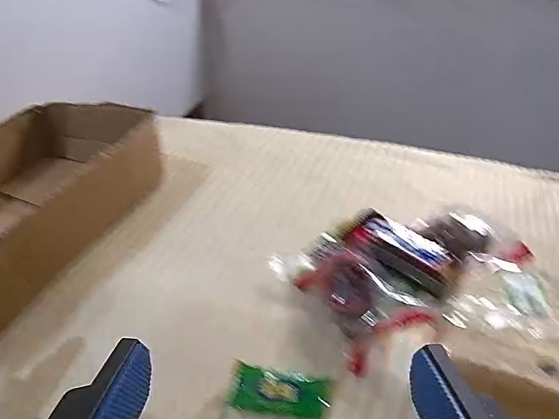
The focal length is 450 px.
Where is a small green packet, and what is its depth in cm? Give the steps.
Position in the image: (260, 389)
Edge pixels: (234, 384), (328, 403)
Size in pixels = sqrt((328 - 234)**2 + (403 - 384)**2) = 96 px
Physical size ~ 4.8 cm
Distance from the camera = focal length * physical size / size in pixels = 450 * 4.8 / 96 = 22.5 cm
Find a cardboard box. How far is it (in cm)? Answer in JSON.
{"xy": [79, 184], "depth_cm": 27.2}
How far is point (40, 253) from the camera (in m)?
0.254
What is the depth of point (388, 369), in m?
0.222
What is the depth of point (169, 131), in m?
0.461
